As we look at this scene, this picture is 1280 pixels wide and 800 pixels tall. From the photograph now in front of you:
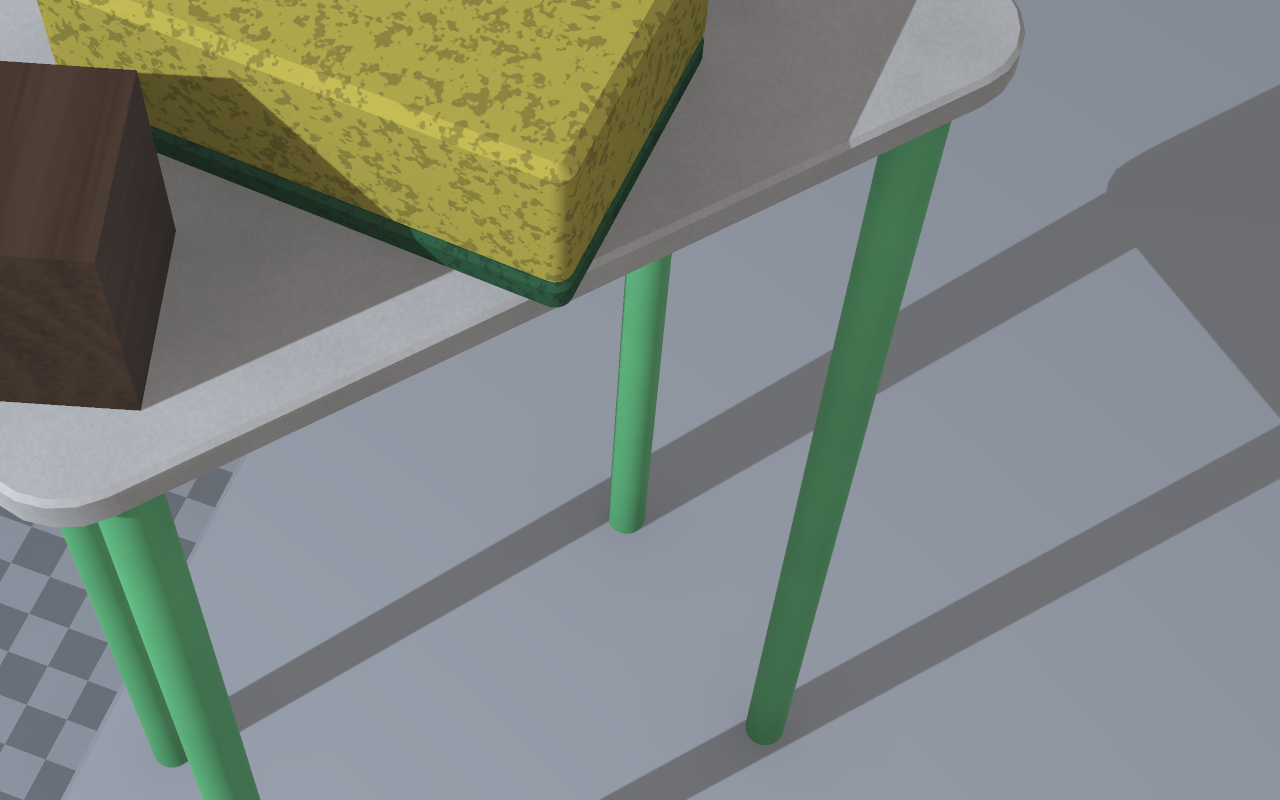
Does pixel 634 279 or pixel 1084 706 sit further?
pixel 1084 706

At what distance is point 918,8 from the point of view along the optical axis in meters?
0.36

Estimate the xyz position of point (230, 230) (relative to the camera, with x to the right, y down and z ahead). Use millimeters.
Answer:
(-64, -26, 333)

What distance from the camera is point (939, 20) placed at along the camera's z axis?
0.36 meters

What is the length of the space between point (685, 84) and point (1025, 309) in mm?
368

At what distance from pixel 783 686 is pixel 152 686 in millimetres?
167

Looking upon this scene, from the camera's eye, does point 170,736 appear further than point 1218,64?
No

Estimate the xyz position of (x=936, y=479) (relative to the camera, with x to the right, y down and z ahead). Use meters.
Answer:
(0.091, 0.025, 0.663)

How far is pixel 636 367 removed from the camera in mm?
565

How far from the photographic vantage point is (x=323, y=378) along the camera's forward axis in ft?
1.05

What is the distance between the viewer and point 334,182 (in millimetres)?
324

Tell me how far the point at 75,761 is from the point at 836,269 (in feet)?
2.77

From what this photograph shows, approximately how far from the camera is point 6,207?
11.28 inches

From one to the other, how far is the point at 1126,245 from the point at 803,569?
0.808 ft

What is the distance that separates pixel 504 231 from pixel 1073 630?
0.37 metres

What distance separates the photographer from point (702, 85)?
35.2cm

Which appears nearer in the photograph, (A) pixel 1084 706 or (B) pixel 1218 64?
(A) pixel 1084 706

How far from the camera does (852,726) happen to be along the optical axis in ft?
2.04

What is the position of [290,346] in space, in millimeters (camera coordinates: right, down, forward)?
(-53, -8, 323)

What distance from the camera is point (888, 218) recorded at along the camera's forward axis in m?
0.39

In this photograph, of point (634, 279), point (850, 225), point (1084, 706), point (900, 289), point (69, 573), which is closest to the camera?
point (900, 289)

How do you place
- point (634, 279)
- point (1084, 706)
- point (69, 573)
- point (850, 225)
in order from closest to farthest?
point (634, 279) → point (1084, 706) → point (850, 225) → point (69, 573)

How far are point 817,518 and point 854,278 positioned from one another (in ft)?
0.31
